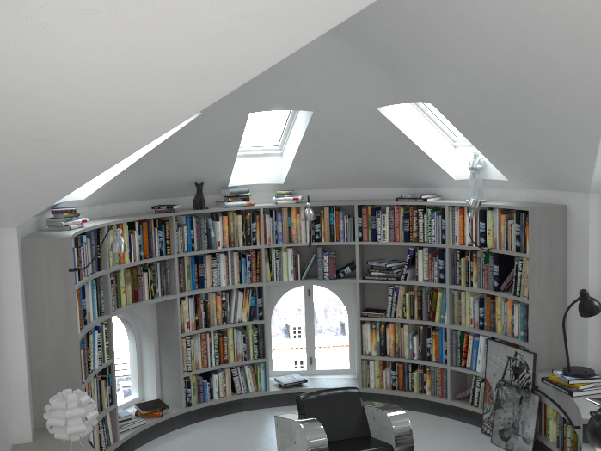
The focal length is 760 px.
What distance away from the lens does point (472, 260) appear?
706cm

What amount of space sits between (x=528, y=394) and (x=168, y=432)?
10.6 ft

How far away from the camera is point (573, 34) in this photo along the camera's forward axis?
3883 mm

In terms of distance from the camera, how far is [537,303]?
643 centimetres

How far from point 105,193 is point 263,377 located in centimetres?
253

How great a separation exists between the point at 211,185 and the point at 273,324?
2586cm

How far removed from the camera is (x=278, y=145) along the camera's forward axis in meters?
7.64

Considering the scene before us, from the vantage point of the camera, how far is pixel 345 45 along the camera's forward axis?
5.79 metres

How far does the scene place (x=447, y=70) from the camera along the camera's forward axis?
17.1 feet

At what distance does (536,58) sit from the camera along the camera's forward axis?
14.3 ft

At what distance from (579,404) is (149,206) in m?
4.08

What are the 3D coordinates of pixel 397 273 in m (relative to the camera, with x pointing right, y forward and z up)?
(0.95, 7.53, -0.47)

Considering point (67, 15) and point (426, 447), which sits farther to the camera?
point (426, 447)

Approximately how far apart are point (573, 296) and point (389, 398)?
214 cm

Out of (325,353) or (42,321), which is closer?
(42,321)

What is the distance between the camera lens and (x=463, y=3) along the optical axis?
4172mm

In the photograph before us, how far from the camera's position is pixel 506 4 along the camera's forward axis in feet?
12.9

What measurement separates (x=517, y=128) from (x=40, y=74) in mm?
3620

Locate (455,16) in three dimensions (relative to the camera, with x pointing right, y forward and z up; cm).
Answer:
(87, 438, 118)

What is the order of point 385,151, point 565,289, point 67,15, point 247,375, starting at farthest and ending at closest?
point 247,375 > point 385,151 > point 565,289 > point 67,15

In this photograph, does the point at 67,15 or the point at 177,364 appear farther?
the point at 177,364

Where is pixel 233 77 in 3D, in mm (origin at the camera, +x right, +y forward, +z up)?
(-306, 3453, 670)

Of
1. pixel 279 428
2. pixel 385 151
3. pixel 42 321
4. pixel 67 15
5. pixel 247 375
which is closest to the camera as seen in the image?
pixel 67 15
